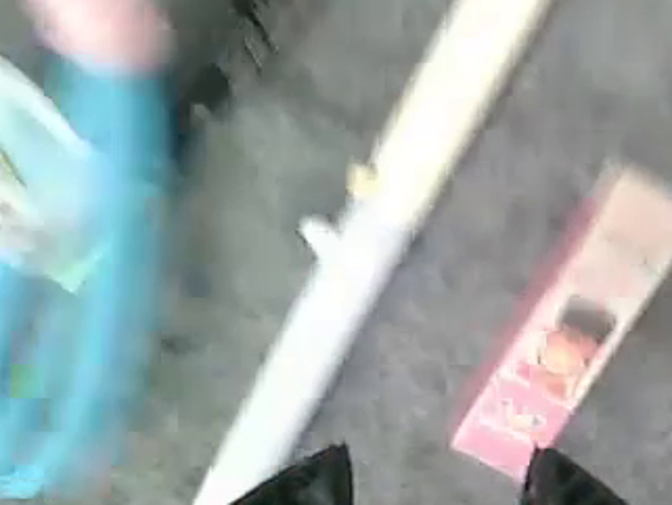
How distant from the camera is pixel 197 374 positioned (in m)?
0.188

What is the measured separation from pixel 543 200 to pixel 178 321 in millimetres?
73

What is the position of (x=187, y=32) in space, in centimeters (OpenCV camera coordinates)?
(-2.5, -3.8, 17.1)

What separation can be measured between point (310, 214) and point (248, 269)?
16mm

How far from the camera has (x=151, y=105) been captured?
0.172m

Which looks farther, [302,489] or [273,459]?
[273,459]

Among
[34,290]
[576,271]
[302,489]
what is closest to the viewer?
[302,489]

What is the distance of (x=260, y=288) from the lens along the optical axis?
18.2 centimetres

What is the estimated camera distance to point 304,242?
178 millimetres

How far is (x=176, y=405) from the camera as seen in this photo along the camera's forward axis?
0.191 m

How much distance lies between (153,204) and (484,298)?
6.3 centimetres

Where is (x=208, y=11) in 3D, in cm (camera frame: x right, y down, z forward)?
(-2.1, -4.1, 16.9)

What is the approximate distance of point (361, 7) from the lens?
166 millimetres

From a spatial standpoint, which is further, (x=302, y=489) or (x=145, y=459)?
(x=145, y=459)

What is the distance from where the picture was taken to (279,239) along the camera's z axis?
179 millimetres

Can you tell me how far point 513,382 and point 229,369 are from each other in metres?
0.057

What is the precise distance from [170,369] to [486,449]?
64mm

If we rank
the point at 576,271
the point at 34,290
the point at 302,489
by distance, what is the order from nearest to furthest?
the point at 302,489, the point at 576,271, the point at 34,290

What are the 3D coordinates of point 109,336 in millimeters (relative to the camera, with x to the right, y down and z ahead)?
(-42, 16, 183)

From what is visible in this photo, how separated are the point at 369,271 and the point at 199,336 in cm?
3.8

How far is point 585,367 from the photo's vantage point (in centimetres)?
16.3

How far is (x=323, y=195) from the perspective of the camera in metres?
0.175
